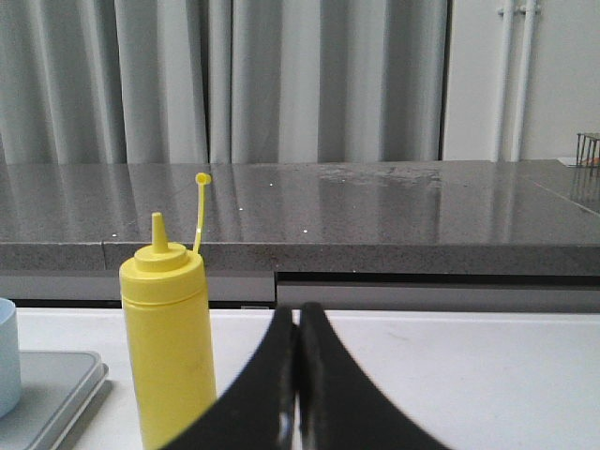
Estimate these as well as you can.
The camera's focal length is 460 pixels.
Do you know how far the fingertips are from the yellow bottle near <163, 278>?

About 9.1in.

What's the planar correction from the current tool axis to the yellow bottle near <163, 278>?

Left by 3.9in, down by 3.4in.

